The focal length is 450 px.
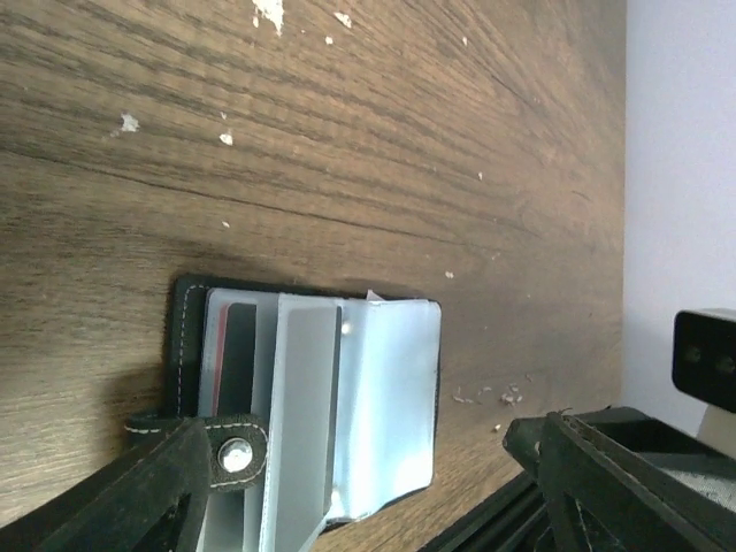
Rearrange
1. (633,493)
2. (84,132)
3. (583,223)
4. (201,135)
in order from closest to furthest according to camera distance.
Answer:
(633,493)
(84,132)
(201,135)
(583,223)

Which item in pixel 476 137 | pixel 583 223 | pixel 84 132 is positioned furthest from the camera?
pixel 583 223

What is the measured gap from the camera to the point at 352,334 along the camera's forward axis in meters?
0.196

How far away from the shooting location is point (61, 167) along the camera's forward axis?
121 millimetres

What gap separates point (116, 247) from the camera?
131 mm

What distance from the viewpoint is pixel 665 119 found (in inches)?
25.50

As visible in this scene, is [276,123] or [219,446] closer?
[219,446]

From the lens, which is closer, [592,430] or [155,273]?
[592,430]

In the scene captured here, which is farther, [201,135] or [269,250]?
[269,250]

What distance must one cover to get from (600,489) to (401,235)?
17.7cm

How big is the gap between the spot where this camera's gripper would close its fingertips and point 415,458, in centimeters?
15.0

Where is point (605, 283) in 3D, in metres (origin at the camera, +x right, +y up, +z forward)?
(0.292, -0.004, 0.561)

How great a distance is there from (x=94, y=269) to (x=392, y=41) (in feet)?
0.595

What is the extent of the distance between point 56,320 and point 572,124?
1.551 feet

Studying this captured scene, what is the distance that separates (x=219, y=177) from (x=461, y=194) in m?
0.170

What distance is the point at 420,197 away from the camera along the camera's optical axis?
25.0 centimetres

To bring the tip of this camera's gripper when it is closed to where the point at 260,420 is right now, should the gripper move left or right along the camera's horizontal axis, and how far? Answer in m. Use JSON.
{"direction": "left", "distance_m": 0.034}

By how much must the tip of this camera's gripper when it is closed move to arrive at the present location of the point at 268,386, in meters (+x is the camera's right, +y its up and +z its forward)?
(-0.032, 0.003, 0.040)

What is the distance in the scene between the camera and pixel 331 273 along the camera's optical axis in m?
0.199

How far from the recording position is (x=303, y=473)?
0.156 m

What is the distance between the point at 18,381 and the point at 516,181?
0.328 metres

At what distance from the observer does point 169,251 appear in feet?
0.471

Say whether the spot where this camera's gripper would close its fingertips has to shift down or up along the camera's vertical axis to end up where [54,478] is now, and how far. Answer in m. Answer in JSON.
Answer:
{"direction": "down", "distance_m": 0.019}

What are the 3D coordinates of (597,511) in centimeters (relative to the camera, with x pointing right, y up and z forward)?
(3.7, -3.8, 7.4)

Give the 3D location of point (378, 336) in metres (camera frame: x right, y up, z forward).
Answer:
(0.003, -0.026, 0.209)

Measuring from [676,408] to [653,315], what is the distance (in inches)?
5.25

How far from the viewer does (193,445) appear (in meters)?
0.089
